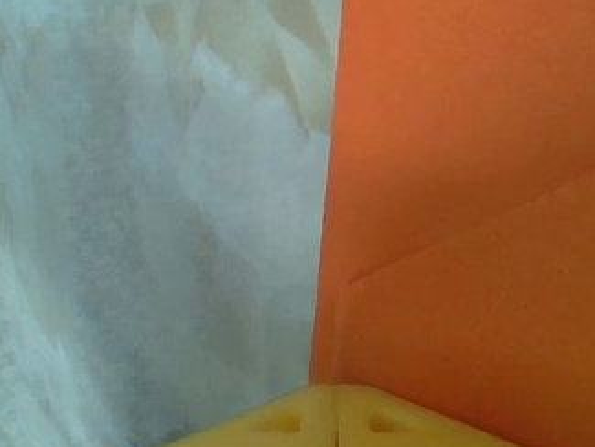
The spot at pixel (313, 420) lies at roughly 8.2 centimeters from the camera.
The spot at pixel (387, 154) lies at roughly 8.1 centimeters from the camera.
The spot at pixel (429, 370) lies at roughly 8.4 centimeters from the camera.
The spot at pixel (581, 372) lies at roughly 6.8 centimeters from the camera.
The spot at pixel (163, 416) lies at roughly 15.7 centimeters from the camera.
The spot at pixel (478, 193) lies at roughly 7.3 centimeters from the camera.
